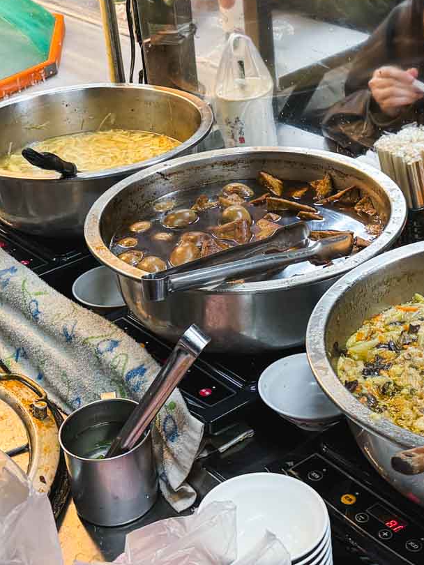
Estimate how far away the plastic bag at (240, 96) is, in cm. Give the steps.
Edge pixels: (238, 32), (244, 146)
Physical size ≈ 28.2 cm
Size in the image = √((244 − 238)² + (146 − 32)²) = 114 px
Focal length ≈ 950 px
Distance from the camera = focal length × physical size ÷ size in the image = 950 × 28.2 ÷ 114 = 235.0 cm
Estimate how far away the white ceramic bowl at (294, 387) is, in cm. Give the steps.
Edge pixels: (277, 360), (320, 431)
Physical size ≈ 13.5 cm
Size in the image = √((320 − 277)² + (431 − 360)²) = 83 px
Distance from the camera = focal length × physical size ÷ size in the image = 950 × 13.5 ÷ 83 = 154.5 cm
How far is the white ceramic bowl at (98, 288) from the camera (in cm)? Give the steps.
Edge pixels: (73, 297), (118, 282)
Physical size ≈ 10.1 cm
Size in the image = √((118 − 73)² + (297 − 282)²) = 47 px
Distance from the camera = focal length × physical size ÷ size in the image = 950 × 10.1 ÷ 47 = 204.1 cm
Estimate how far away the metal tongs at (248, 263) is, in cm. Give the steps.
Edge pixels: (142, 285), (353, 236)
Physical size ≈ 38.4 cm
Size in the image = √((353 − 142)² + (285 − 236)²) = 217 px
Distance from the camera = focal length × physical size ÷ size in the image = 950 × 38.4 ÷ 217 = 168.1 cm
